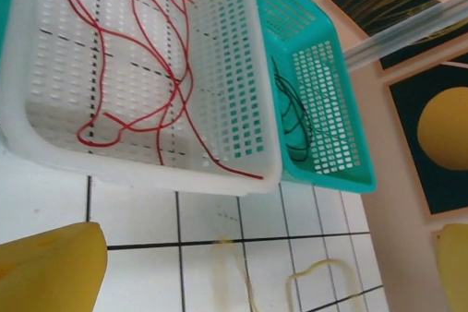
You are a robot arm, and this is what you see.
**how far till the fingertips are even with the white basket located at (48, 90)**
The white basket located at (48, 90) is 9.0in ahead.

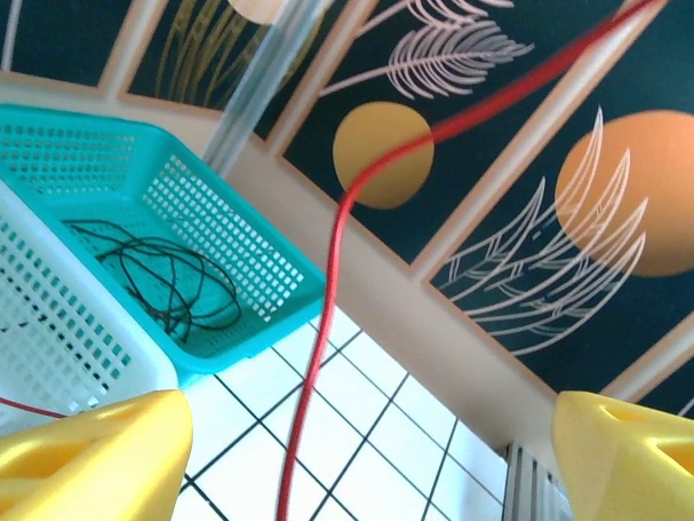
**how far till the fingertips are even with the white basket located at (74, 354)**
The white basket located at (74, 354) is 7.6in ahead.

